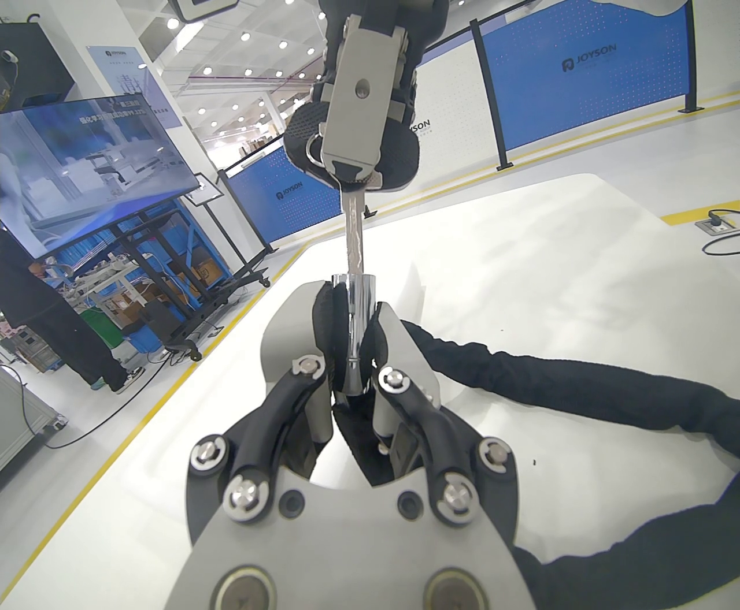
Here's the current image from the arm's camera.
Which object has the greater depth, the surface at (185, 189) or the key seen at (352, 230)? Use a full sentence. Of the surface at (185, 189) and the key seen at (352, 230), the one farther from the camera is the surface at (185, 189).
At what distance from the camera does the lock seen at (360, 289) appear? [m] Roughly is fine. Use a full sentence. From the lens, the lock seen at (360, 289) is about 0.1 meters away.
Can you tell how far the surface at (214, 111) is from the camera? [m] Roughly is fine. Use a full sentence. The surface at (214, 111) appears at a camera distance of 4.4 meters.
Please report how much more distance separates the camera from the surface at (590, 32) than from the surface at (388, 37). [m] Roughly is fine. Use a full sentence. The depth of the surface at (590, 32) exceeds that of the surface at (388, 37) by 1.7 meters.
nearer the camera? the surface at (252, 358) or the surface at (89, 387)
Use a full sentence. Depth-wise, of the surface at (252, 358) and the surface at (89, 387), the nearer is the surface at (252, 358).
